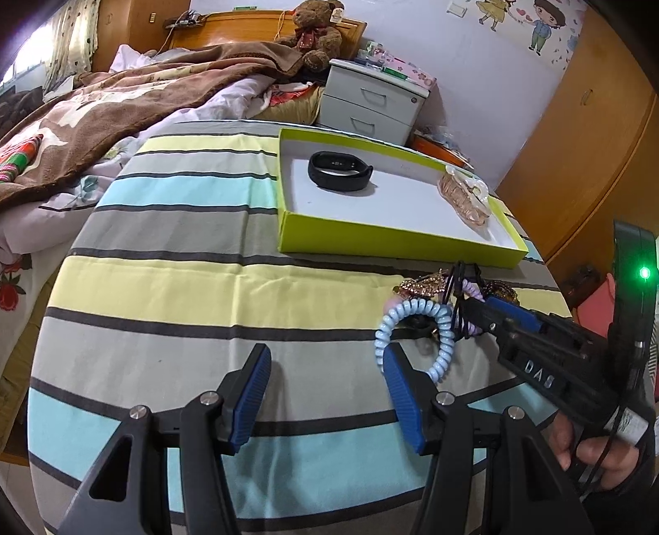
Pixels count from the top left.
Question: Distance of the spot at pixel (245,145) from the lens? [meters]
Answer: Around 0.256 meters.

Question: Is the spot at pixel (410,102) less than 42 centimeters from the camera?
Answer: No

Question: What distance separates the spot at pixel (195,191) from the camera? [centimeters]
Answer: About 18.9 centimeters.

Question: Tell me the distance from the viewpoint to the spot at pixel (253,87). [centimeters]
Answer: Depth: 59.9 centimeters.

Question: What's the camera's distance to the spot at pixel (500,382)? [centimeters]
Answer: I'd say 15.0 centimeters.

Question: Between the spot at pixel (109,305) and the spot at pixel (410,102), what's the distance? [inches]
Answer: They're about 40.4 inches apart.

